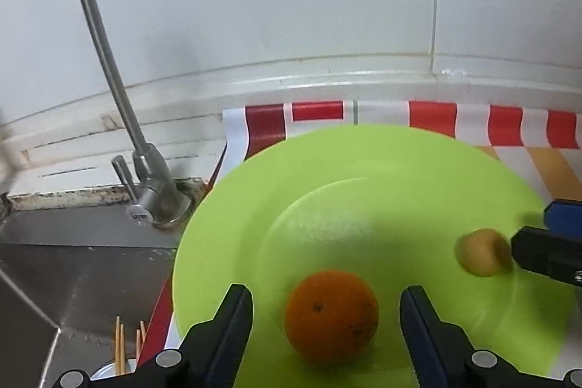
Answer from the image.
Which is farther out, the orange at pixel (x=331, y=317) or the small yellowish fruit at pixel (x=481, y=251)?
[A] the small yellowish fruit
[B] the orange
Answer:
A
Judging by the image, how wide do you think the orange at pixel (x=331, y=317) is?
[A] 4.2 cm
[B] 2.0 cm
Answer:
A
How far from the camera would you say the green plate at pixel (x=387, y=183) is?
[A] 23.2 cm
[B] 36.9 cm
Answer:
A
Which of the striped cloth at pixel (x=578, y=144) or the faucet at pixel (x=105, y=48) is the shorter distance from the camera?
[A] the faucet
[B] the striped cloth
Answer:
A
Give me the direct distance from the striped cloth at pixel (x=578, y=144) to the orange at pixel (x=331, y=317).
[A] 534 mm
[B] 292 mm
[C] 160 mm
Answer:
B
